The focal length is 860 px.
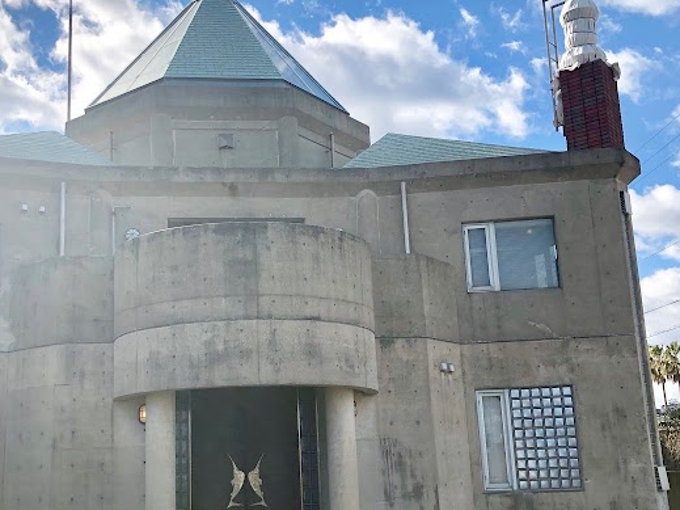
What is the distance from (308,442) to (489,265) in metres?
5.21

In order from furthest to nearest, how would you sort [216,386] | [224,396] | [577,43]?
[577,43] → [224,396] → [216,386]

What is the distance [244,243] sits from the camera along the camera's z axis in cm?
1439

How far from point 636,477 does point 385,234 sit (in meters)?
6.70

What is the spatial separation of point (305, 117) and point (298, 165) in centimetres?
143

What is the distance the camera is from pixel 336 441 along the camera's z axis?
47.7ft

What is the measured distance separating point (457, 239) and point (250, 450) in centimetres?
602

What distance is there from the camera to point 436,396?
15908 mm

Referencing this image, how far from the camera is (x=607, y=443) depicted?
1678cm

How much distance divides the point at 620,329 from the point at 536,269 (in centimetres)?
199

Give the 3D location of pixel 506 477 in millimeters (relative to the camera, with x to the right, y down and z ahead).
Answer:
(3184, 4285, 16665)

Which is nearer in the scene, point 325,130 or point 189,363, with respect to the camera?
point 189,363

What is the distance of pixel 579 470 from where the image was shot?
54.8 feet

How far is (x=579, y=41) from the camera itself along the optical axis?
2024 cm

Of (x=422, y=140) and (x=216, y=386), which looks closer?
(x=216, y=386)

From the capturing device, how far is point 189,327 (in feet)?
45.7

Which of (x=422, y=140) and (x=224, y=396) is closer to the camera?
(x=224, y=396)

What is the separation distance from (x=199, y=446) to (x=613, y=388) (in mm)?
8067

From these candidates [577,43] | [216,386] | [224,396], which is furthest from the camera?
[577,43]

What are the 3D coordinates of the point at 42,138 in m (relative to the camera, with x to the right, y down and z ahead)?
(-6.87, -2.70, 19.41)

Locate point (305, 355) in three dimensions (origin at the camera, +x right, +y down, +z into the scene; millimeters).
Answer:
(-566, 1667, 14115)

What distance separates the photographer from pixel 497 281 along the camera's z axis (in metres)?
17.7

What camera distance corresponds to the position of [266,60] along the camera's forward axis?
858 inches
